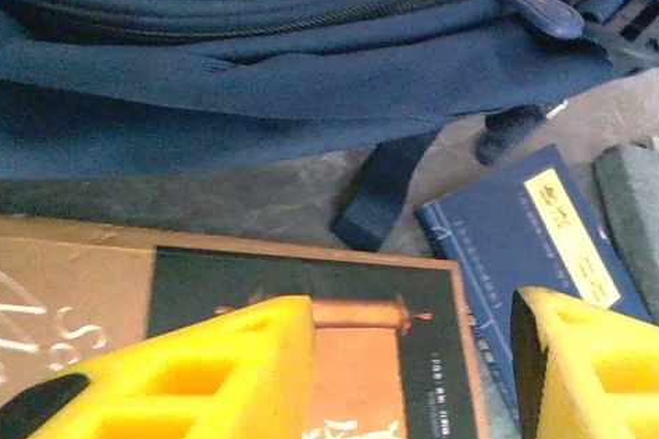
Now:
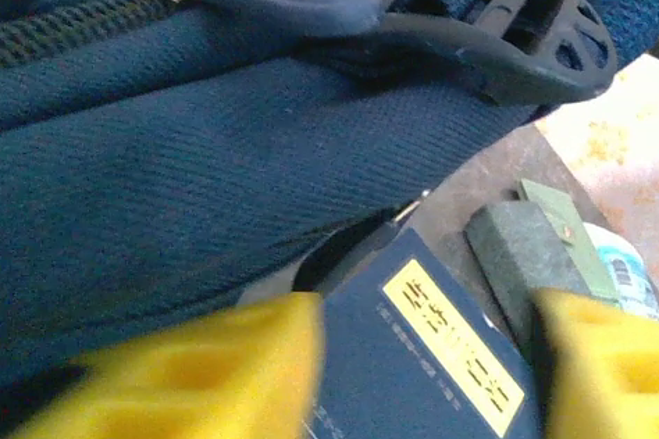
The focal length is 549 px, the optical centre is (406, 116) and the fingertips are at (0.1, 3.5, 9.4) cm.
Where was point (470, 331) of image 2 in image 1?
[586, 236]
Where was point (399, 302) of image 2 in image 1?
[536, 196]
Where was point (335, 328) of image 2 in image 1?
[487, 198]
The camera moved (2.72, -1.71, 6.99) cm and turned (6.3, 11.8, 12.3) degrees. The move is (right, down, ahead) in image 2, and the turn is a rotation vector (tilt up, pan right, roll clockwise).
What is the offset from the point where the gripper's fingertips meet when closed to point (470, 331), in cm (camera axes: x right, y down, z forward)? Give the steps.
Match in image 1: (586, 236)
Lens distortion: small
With the camera's turn undone = (586, 236) rotated by (-6.3, -11.8, -12.3) degrees = (498, 264)
Shift in y = 264 - 331 = -67 px
Pixels from centre = 264 - 116 = 148 px
Depth = (focal length * move down - pixels from centre * move ahead) / shift = (549 * (-1.71) - 148 * 6.99) / (-67) = (-938.79 - 1034.52) / (-67) = -1973.31 / (-67) = 29.5 cm
Right of the camera = (x - centre x) * depth / focal length = (470 - 406) * 29.5 / 549 = 3.4 cm
Down from the camera = (y - centre y) * depth / focal length = (331 - 116) * 29.5 / 549 = 11.6 cm
From the fingertips = (right, down, depth) - fingertips = (3.4, 11.6, 29.5) - (0.1, 3.5, 9.4) = (3.3, 8.1, 20.1) cm
Between the fingers? no
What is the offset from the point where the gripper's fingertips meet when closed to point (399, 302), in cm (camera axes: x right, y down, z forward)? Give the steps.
Match in image 1: (536, 196)
Lens distortion: small
With the camera's turn undone = (536, 196) rotated by (-6.3, -11.8, -12.3) degrees = (443, 238)
Shift in y = 238 - 302 = -64 px
Pixels from centre = 238 - 116 = 122 px
Depth = (focal length * move down - pixels from centre * move ahead) / shift = (549 * (-1.71) - 122 * 6.99) / (-64) = (-938.79 - 852.78) / (-64) = -1791.57 / (-64) = 28.0 cm
Right of the camera = (x - centre x) * depth / focal length = (399 - 406) * 28.0 / 549 = -0.4 cm
Down from the camera = (y - centre y) * depth / focal length = (302 - 116) * 28.0 / 549 = 9.5 cm
From the fingertips = (right, down, depth) - fingertips = (-0.4, 9.5, 28.0) - (0.1, 3.5, 9.4) = (-0.5, 6.0, 18.6) cm
Between the fingers? no
